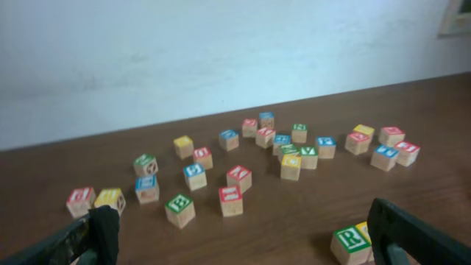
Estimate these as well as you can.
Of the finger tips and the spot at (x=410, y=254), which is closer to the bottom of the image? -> The spot at (x=410, y=254) is closer to the bottom edge than the finger tips.
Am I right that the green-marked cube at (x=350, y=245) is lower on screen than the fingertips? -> Yes.
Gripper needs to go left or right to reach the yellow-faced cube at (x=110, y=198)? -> In the photo, the yellow-faced cube at (x=110, y=198) is found to the left of the gripper.
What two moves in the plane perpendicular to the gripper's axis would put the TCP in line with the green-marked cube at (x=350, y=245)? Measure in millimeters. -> The sideways and vertical offset from the gripper's axis to the green-marked cube at (x=350, y=245) is 131 mm right and 163 mm down.
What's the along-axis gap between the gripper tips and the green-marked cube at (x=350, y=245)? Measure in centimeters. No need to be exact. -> The fingertips would come level with the green-marked cube at (x=350, y=245) after a forward move of 12 cm.
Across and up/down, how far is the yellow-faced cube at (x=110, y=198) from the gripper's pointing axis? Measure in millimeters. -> In the gripper's own frame, pointing the fingers straight at the yellow-faced cube at (x=110, y=198) calls for a shift of 188 mm left and 173 mm down.
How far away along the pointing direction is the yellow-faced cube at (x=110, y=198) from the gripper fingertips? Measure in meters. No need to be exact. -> The along-axis distance from the fingertips to the yellow-faced cube at (x=110, y=198) works out to 0.21 m.
